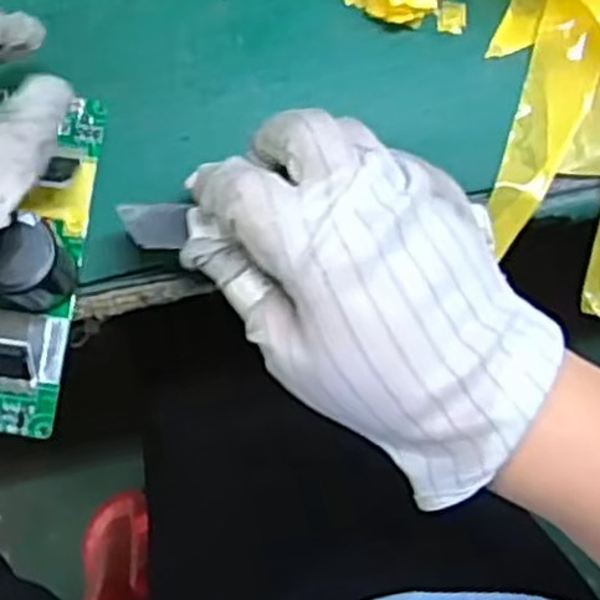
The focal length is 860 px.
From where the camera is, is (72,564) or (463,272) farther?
(72,564)

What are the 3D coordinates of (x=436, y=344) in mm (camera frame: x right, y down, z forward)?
(43, 13, 288)

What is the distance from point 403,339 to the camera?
0.285 metres

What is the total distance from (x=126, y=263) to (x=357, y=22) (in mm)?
145

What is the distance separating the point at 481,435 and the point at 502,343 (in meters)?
0.030

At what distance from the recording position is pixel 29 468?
3.587ft

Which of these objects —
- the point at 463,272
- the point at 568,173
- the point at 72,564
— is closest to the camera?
the point at 463,272

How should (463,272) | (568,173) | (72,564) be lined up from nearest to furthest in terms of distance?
1. (463,272)
2. (568,173)
3. (72,564)

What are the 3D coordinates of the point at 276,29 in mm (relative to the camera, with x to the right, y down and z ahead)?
(-10, -118, 364)

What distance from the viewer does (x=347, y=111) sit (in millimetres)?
365

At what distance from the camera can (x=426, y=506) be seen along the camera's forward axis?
30.7 cm

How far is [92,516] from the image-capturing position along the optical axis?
1049 millimetres

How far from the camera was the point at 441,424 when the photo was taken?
29.2 centimetres

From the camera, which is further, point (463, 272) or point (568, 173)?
point (568, 173)

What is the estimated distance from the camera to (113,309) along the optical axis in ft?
1.171

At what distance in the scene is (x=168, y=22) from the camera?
0.357 metres

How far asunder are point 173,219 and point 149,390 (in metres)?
0.308

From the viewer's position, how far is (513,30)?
0.373m

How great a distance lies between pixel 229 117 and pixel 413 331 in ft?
0.432

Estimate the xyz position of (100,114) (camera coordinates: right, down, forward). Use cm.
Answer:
(-8.4, -7.8, 34.8)

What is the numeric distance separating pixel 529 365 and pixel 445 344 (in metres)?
0.030

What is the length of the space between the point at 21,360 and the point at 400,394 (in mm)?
134
